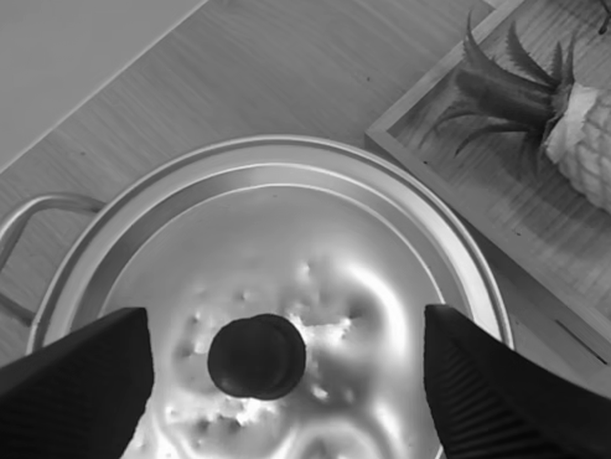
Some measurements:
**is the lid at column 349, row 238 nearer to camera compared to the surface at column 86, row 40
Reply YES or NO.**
YES

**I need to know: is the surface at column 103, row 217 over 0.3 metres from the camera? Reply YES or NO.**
NO

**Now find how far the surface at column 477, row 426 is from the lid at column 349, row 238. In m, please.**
0.105

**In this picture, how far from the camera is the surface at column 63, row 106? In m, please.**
0.291

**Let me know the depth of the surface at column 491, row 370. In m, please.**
0.078

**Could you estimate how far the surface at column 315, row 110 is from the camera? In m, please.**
0.277

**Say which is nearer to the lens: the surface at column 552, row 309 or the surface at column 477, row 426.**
surface at column 477, row 426

